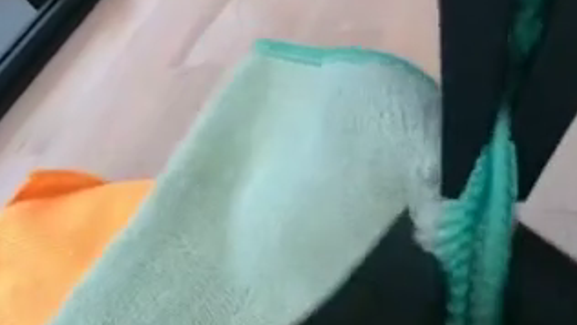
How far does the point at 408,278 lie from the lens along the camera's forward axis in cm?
7.3

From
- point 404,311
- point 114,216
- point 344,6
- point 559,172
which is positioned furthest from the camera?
point 344,6

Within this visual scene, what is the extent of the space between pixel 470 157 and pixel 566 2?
2.7 centimetres

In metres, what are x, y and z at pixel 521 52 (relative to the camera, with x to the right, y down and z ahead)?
(0.036, -0.017, 0.085)

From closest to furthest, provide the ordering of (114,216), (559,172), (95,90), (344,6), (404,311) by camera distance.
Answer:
(404,311) → (559,172) → (114,216) → (344,6) → (95,90)

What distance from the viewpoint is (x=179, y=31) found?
393mm

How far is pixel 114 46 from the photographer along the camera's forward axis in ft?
1.366

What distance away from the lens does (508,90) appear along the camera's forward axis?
0.086 m

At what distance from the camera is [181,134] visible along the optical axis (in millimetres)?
326

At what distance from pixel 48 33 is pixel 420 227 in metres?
0.413

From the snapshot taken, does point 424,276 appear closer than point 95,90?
Yes

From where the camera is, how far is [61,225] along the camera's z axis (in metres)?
0.270

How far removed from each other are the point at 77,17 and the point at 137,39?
0.075 m

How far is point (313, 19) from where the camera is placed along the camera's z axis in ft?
1.116

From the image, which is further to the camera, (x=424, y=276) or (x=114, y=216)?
(x=114, y=216)

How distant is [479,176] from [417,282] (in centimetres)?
2.3

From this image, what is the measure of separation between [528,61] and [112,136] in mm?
299

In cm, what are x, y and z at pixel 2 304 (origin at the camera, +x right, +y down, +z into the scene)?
(-10.6, 5.3, 25.0)

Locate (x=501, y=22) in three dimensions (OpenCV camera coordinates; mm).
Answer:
(31, -20, 81)

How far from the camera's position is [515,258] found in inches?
2.98

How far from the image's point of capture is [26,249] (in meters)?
0.268
